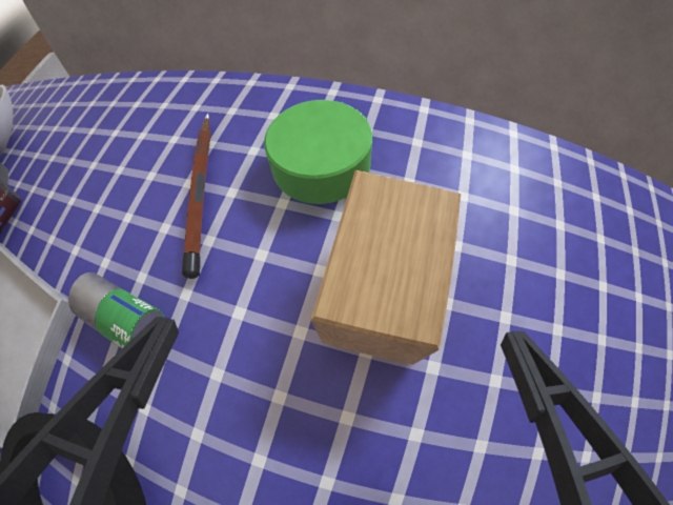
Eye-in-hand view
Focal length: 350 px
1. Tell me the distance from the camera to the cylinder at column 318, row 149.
16.7 centimetres
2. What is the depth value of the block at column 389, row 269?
11.4 centimetres
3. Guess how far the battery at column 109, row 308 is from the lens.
13.6 centimetres
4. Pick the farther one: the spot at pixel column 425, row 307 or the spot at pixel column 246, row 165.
The spot at pixel column 246, row 165
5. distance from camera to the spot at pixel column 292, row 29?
52.3 centimetres
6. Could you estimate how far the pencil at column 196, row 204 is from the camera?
17.7 centimetres
